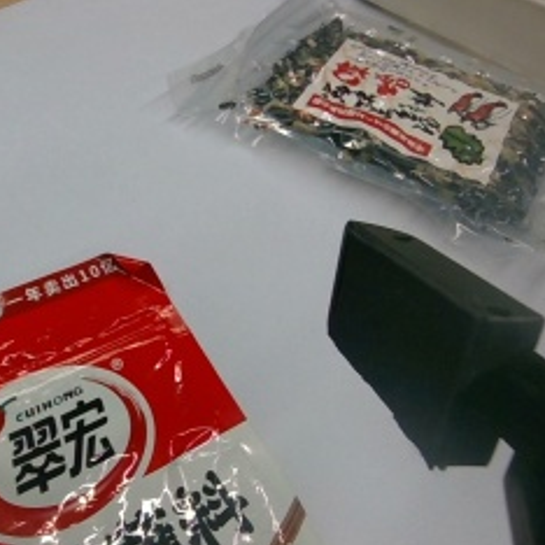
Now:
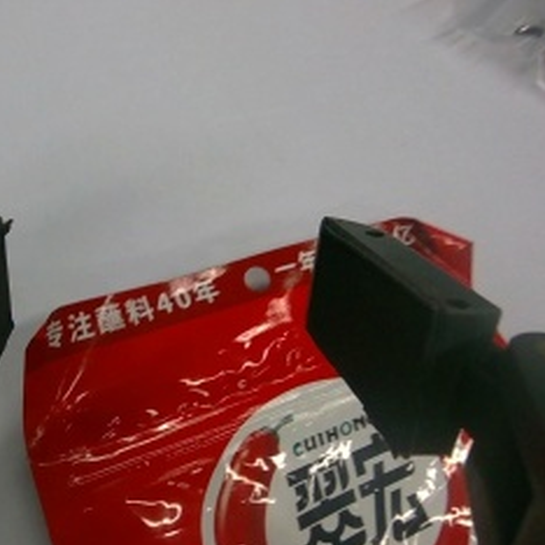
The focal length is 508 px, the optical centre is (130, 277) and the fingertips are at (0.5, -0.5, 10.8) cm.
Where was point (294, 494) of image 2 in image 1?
[12, 446]
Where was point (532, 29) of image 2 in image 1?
[228, 103]
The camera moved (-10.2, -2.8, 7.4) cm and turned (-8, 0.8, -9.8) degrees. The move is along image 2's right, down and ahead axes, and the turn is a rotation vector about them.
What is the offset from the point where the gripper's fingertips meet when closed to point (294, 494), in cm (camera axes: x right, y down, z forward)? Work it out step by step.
In image 1: (12, 446)
Lens distortion: small
With the camera's turn undone = (12, 446) rotated by (8, -0.8, 9.8) degrees = (-12, 349)
Shift in x = -12 - 294 = -306 px
Pixels from centre = -12 - 130 = -142 px
Depth = (focal length · move right - pixels from centre · move ahead) / shift = (508 · (-10.2) - (-142) · 7.4) / (-306) = (-5181.6 - (-1050.8)) / (-306) = -4130.8 / (-306) = 13.5 cm
Right of the camera = (x - centre x) · depth / focal length = (294 - 130) · 13.5 / 508 = 4.4 cm
Down from the camera = (y - centre y) · depth / focal length = (494 - 277) · 13.5 / 508 = 5.8 cm
Offset = (right, down, depth) - fingertips = (4.4, 5.8, 13.5) - (0.5, -0.5, 10.8) = (3.9, 6.3, 2.7) cm
If I closed now, would that point be between the fingertips? no
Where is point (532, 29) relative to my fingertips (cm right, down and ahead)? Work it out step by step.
In image 1: (228, 103)
Lens distortion: small
With the camera's turn undone = (228, 103) rotated by (8, -0.8, 9.8) degrees = (262, 41)
Shift in x = 262 - 532 = -270 px
Pixels from centre = 262 - 130 = 132 px
Depth = (focal length · move right - pixels from centre · move ahead) / shift = (508 · (-10.2) - 132 · 7.4) / (-270) = (-5181.6 - 976.8) / (-270) = -6158.4 / (-270) = 22.8 cm
Right of the camera ≈ 18.3 cm
Down from the camera ≈ -11.3 cm
Offset = (right, down, depth) - fingertips = (18.3, -11.3, 22.8) - (0.5, -0.5, 10.8) = (17.8, -10.8, 12.0) cm
If I closed now, would that point be between the fingertips? no
